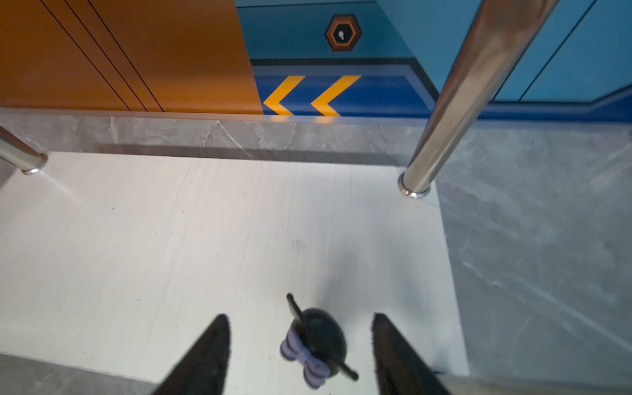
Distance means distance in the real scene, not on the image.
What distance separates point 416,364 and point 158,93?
0.509m

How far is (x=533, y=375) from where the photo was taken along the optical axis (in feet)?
0.763

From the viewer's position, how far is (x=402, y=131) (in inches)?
14.53

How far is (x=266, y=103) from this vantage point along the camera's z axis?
40.9 centimetres

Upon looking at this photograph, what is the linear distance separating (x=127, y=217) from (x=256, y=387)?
0.201 meters

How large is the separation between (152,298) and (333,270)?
0.160 meters

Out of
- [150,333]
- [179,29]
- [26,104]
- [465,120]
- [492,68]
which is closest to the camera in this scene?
[492,68]

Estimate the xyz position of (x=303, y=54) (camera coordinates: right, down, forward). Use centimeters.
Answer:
(-2.0, -18.8, 33.3)

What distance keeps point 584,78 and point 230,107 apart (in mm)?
513

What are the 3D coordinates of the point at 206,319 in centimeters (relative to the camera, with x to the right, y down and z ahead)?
(-9.2, 9.4, 19.8)

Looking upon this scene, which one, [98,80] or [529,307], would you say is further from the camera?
[98,80]

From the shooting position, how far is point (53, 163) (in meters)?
0.281

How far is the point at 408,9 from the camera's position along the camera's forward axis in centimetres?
28.1

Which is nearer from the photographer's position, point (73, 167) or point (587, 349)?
point (587, 349)

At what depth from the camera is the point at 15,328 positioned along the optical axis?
19.7 cm

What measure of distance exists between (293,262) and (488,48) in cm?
19.0

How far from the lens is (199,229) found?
0.768ft

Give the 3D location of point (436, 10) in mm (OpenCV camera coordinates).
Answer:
(137, -202, 280)

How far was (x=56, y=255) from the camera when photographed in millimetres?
226

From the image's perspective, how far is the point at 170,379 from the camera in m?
0.063

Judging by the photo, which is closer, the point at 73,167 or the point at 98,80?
the point at 73,167

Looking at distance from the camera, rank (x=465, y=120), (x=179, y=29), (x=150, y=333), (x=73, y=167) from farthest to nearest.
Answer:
(x=179, y=29), (x=73, y=167), (x=150, y=333), (x=465, y=120)

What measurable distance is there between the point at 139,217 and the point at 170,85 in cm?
25.9
